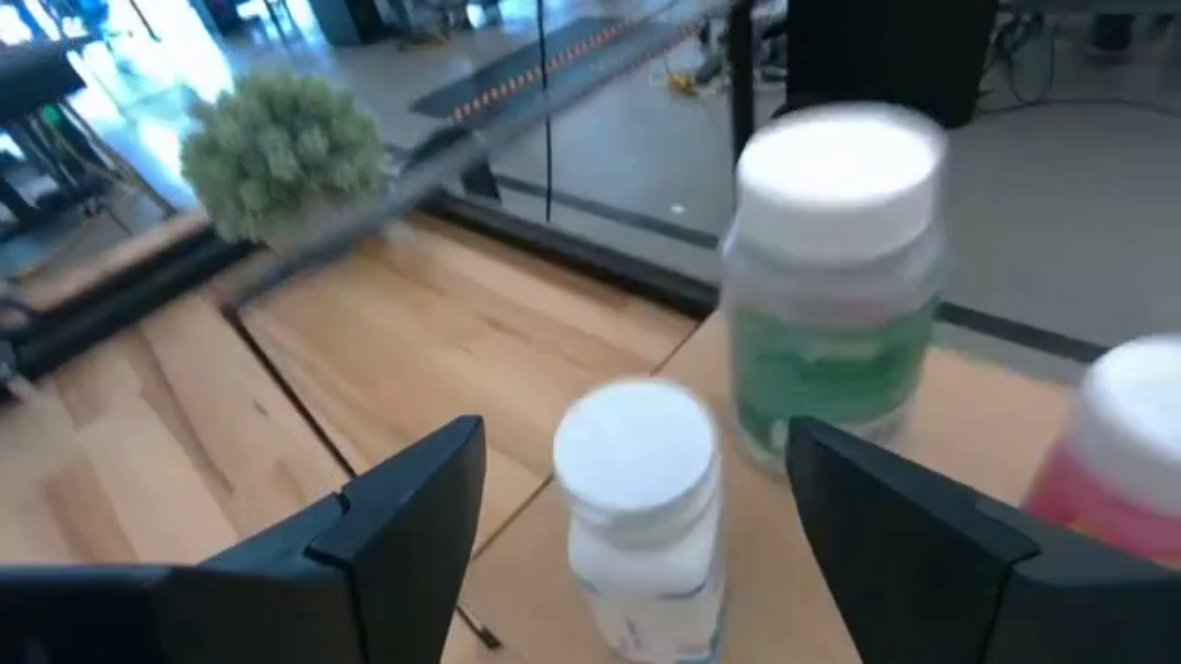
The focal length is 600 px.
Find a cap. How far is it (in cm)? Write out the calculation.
Pixel: (838, 166)
Edge pixels: (739, 183), (938, 183)
Span in the image = 938 - 739 = 199 px
Actual span: about 4.8 cm
Depth = focal length * actual span / span in the image = 600 * 4.8 / 199 = 14.5 cm
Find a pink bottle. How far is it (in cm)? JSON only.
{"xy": [1104, 491], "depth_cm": 14.3}
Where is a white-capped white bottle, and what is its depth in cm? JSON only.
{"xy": [637, 458], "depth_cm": 13.8}
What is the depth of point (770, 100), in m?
2.332
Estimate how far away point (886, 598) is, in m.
0.077
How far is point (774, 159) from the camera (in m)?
0.159
